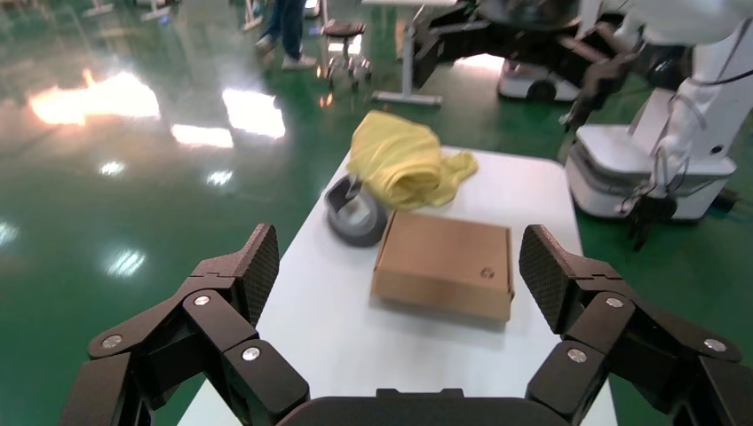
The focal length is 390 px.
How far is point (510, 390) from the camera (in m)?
0.547
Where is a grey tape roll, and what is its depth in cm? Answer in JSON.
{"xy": [356, 214], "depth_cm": 80.9}
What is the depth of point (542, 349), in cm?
60.0
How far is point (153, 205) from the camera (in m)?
2.195
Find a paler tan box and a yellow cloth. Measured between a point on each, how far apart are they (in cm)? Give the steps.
Paler tan box: at (444, 261), depth: about 69.0 cm
Yellow cloth: at (409, 164), depth: about 92.0 cm
Gap across the image: about 20.9 cm
Depth gap = 92.0 - 69.0 = 23.0 cm
Distance = sqrt(gap across the image^2 + depth gap^2) = sqrt(20.9^2 + 23.0^2) = 31.1 cm
